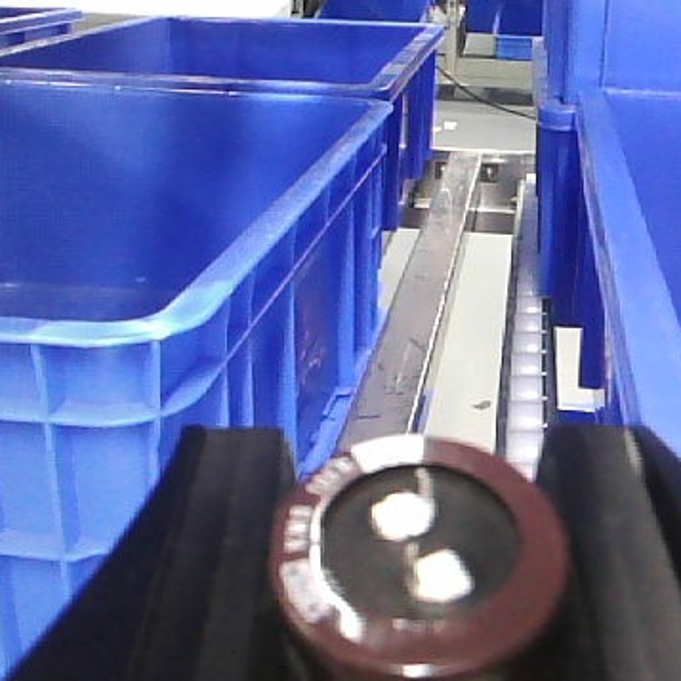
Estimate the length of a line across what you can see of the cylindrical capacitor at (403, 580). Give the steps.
True size ≈ 2.6 cm
Edge pixels: (273, 580), (565, 580)
Size in pixels = 565 − 273 = 292 px
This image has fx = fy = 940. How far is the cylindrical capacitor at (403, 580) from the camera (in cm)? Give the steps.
Distance = focal length × true size / size in pixels = 940 × 2.6 / 292 = 8.4 cm
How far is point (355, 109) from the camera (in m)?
0.631
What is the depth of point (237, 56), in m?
1.055
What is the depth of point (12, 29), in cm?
96.3
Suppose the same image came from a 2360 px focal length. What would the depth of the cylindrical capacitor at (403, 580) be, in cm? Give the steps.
Distance = focal length × true size / size in pixels = 2360 × 2.6 / 292 = 21.0 cm
